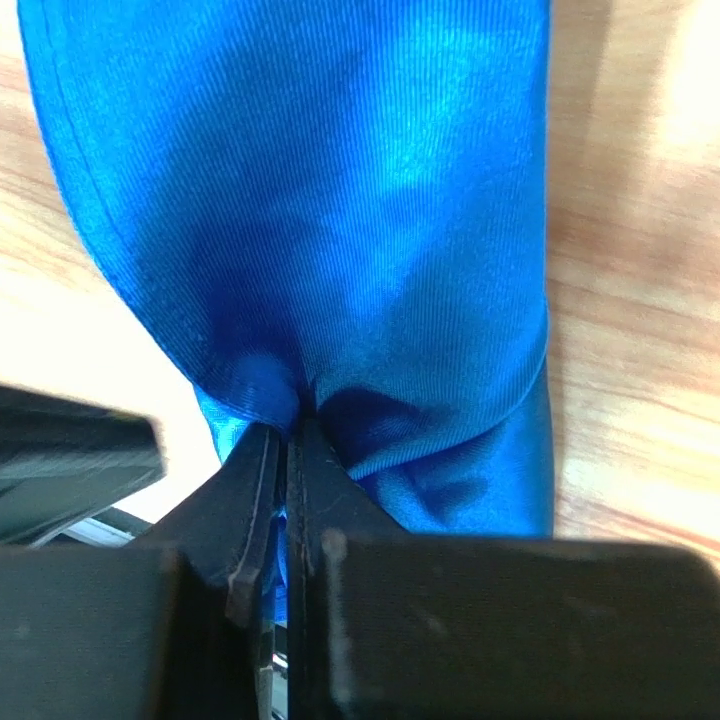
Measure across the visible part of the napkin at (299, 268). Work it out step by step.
True size ≈ 7.7 cm
Edge pixels: (100, 268), (544, 268)
Size in pixels = 544 - 100 = 444 px
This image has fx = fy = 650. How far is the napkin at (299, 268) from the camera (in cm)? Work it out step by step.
Distance = focal length · true size / size in pixels = 650 · 7.7 / 444 = 11.3 cm
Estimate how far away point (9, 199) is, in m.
0.154
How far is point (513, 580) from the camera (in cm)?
3.3
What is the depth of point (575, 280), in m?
0.114
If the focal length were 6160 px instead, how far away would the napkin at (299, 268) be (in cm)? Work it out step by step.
Distance = focal length · true size / size in pixels = 6160 · 7.7 / 444 = 106.8 cm
